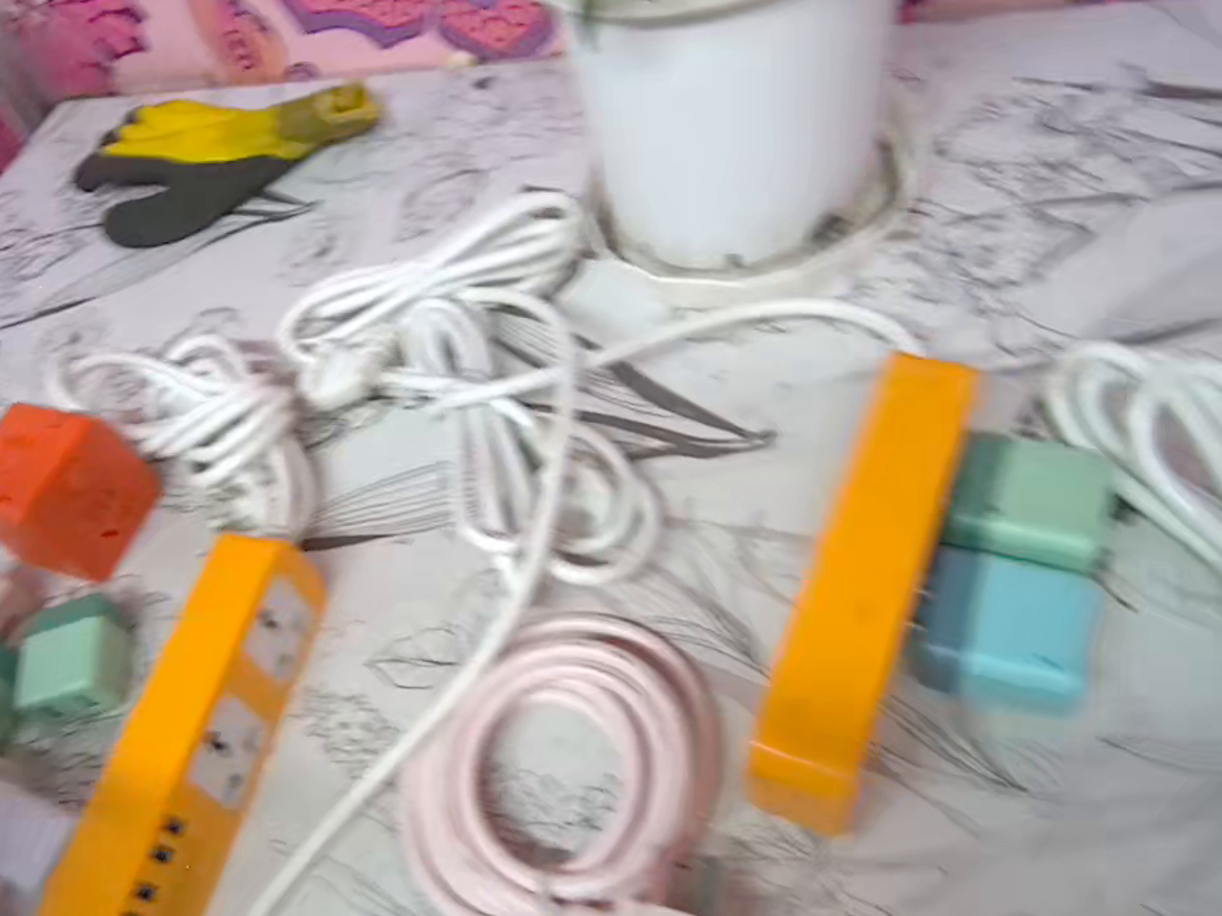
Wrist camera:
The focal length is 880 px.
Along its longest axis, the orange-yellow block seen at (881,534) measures 0.158 m.
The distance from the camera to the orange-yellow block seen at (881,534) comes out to 0.283 m.
